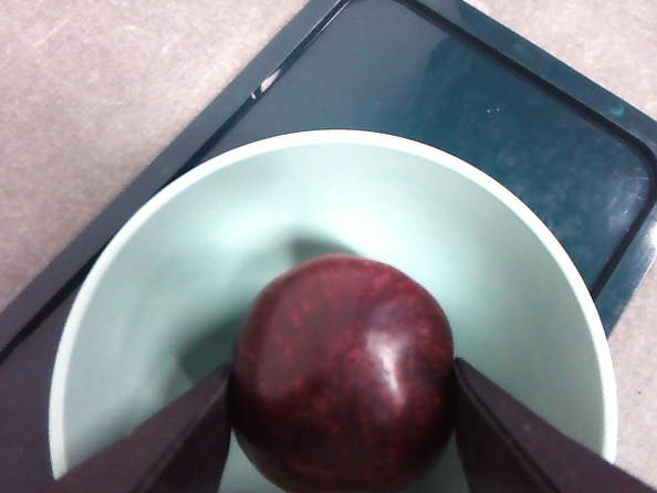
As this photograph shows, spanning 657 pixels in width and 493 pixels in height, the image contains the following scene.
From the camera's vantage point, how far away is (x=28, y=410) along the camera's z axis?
0.531 feet

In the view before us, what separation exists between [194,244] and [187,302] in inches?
0.70

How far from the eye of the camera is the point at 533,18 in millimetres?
216

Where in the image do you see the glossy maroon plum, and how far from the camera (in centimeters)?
[342,376], 10.2 centimeters

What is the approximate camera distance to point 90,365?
11.7 cm

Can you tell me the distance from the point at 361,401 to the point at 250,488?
7.4 cm

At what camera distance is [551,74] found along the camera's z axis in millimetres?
197

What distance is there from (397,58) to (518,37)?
4.9 centimetres

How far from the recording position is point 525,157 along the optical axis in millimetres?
190

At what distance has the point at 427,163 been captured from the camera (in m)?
0.13

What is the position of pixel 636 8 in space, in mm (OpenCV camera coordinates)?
(135, -105, 218)

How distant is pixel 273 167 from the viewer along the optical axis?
13.5cm

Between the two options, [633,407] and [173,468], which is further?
[633,407]

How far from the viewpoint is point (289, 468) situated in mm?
104

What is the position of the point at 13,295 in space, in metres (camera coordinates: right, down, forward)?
(-0.107, 0.017, 0.176)

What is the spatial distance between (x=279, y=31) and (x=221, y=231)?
11.0 centimetres

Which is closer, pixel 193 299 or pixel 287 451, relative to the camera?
pixel 287 451

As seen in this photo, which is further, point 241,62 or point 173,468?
point 241,62
